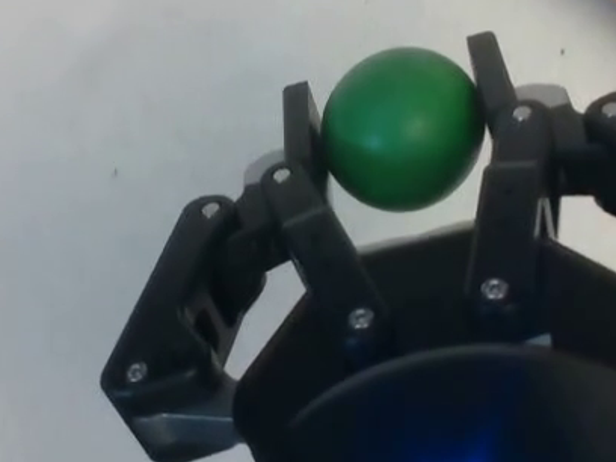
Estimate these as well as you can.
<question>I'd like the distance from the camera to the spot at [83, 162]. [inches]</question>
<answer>Around 19.7 inches</answer>
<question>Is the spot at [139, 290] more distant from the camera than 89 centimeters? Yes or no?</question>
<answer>No</answer>
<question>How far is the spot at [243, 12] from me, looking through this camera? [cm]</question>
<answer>Around 44.5 centimeters</answer>
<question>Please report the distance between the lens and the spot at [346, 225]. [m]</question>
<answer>Around 0.510 meters</answer>
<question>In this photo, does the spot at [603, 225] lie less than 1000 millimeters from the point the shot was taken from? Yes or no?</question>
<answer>Yes</answer>
